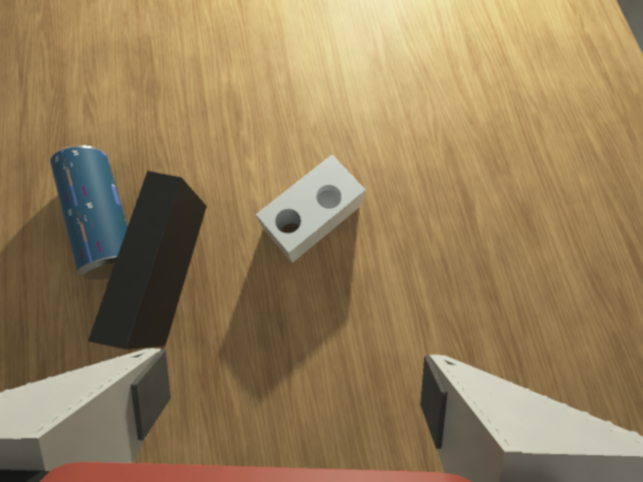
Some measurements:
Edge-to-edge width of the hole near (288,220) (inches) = 1.0 inches
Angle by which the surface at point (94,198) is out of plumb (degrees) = 56°
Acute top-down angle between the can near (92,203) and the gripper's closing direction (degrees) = 67°
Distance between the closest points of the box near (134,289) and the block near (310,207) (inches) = 2.7 inches
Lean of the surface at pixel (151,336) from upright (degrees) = 0°
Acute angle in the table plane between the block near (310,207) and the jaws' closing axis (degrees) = 42°
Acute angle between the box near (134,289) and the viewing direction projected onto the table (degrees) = 8°
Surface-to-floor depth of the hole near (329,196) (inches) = 0.6 inches
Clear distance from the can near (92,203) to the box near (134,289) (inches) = 0.5 inches
